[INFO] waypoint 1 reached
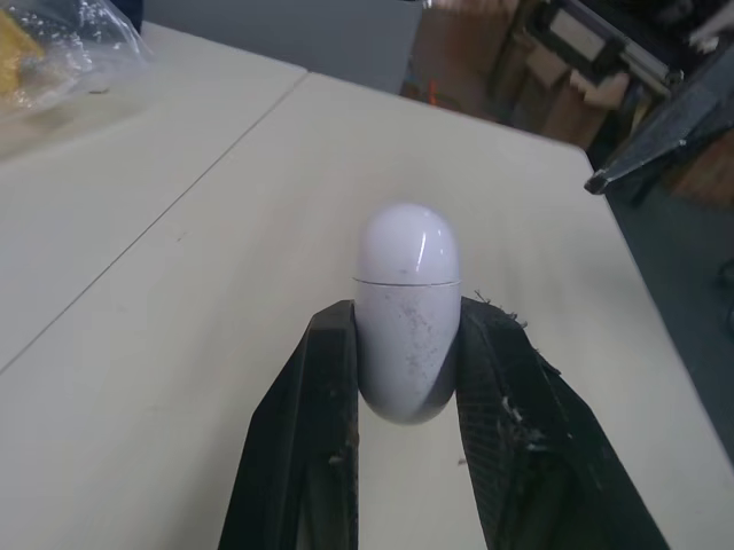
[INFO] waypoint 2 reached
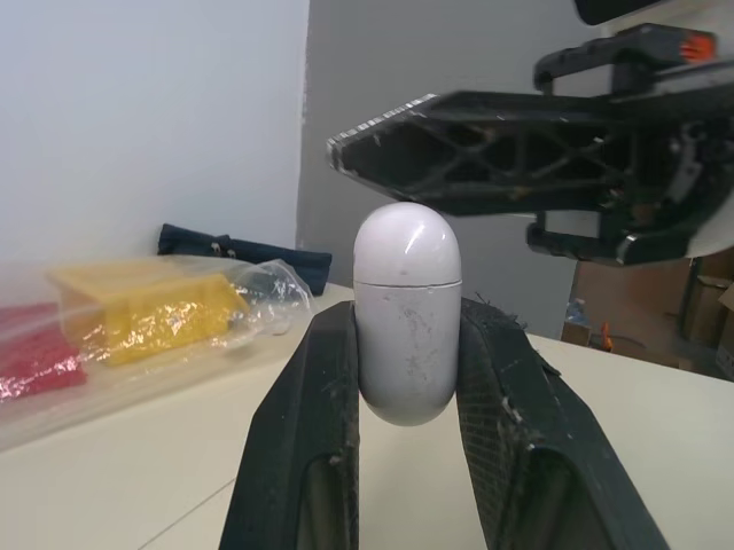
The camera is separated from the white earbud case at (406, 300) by seventy-eight millimetres.
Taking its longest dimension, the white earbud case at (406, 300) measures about forty-three millimetres.
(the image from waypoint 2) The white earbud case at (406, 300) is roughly twenty millimetres across.
